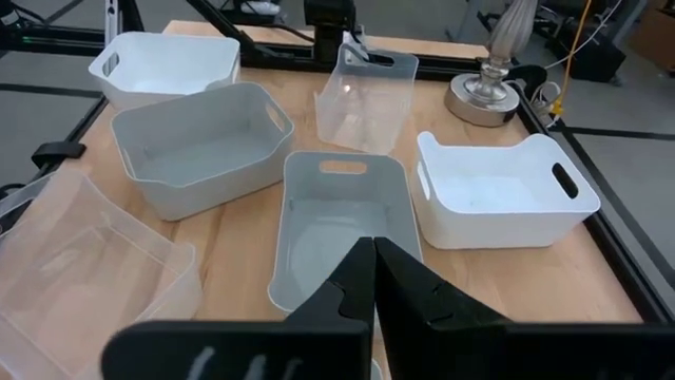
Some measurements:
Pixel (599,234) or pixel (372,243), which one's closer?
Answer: That would be pixel (372,243).
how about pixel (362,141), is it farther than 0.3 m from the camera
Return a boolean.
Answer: true
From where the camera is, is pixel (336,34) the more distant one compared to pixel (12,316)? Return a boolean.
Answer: true
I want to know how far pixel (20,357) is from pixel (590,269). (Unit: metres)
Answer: Approximately 0.596 m.
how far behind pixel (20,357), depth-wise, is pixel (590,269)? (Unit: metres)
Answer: About 0.110 m.
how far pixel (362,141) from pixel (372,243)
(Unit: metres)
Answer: I get 0.441 m.
